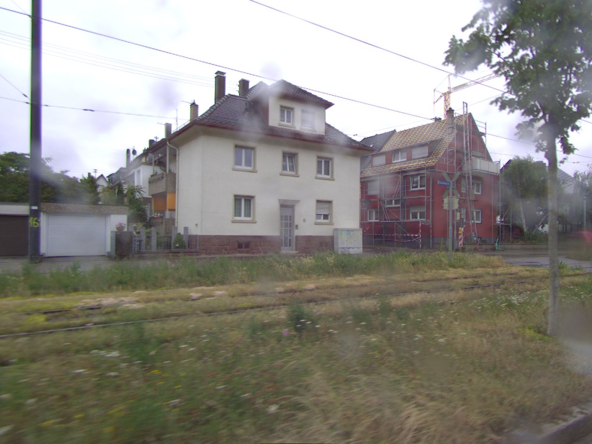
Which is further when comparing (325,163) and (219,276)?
(325,163)

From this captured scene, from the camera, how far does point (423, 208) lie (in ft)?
101

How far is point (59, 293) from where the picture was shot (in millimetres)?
8108

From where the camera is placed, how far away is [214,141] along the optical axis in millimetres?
19946

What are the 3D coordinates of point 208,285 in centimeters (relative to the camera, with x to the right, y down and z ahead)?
(-218, 154, 911)

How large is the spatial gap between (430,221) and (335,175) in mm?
12163

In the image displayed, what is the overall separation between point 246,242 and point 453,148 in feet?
69.0

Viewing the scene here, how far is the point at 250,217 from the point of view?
20.9m

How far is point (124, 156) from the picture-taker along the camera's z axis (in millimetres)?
56506

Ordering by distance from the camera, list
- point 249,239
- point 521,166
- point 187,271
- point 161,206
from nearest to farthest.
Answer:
point 187,271 < point 249,239 < point 161,206 < point 521,166

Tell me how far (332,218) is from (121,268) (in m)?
15.8

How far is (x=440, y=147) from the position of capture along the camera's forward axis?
107 feet

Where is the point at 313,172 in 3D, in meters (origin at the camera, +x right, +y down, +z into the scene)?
(1.10, -3.01, 23.09)

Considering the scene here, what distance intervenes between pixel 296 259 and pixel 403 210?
22541mm

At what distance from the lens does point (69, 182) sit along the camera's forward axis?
2438cm

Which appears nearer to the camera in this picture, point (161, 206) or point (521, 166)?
point (161, 206)

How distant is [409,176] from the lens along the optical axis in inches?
1338

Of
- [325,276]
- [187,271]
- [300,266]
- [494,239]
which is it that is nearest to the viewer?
[187,271]

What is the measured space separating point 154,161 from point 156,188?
609 cm

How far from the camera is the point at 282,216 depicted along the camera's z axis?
887 inches

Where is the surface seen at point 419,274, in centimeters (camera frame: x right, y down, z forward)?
(425, 173, 1252)

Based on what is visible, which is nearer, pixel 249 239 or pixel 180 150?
pixel 249 239

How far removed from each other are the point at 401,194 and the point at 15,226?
1095 inches
